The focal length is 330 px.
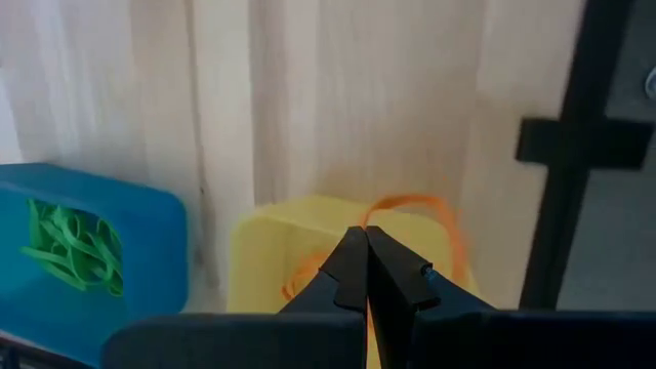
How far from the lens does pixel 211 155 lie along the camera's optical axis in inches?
9.91

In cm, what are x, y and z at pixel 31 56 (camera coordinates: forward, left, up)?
(27.7, 25.2, 11.0)

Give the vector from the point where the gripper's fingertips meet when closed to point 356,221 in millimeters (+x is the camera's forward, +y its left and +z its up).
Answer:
(96, -6, -2)

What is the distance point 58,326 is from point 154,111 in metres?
0.185

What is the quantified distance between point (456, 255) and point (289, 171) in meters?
0.126

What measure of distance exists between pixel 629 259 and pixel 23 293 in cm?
45.0

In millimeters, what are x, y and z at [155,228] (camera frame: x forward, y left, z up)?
(232, 123, -28)

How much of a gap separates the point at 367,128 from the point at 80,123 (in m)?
0.247

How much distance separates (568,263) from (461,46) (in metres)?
0.146

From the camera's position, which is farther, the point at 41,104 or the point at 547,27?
the point at 41,104

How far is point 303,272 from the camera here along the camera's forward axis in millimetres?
254

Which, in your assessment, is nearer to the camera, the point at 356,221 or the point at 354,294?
the point at 354,294

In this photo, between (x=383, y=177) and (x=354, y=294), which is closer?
(x=354, y=294)

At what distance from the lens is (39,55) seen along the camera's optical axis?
0.274 metres

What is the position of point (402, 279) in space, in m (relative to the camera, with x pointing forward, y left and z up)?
(0.069, -0.015, -0.019)

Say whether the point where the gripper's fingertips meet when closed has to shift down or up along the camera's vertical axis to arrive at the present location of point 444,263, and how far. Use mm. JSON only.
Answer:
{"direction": "down", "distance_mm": 31}

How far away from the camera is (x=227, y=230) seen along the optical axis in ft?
0.873

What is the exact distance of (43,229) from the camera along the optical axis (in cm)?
28.6

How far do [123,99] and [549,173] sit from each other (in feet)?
1.005

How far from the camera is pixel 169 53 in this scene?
9.42 inches

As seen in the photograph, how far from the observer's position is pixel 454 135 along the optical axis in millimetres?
200

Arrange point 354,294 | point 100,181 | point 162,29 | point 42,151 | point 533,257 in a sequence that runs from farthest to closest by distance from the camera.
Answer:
point 42,151, point 100,181, point 162,29, point 533,257, point 354,294

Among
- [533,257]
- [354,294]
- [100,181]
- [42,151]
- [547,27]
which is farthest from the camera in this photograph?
[42,151]

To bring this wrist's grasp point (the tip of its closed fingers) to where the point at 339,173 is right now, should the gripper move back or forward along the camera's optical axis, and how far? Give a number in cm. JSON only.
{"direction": "forward", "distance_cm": 11.7}

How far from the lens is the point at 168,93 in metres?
0.248

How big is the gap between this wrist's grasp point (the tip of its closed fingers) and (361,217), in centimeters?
10.2

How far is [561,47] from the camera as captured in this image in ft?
0.569
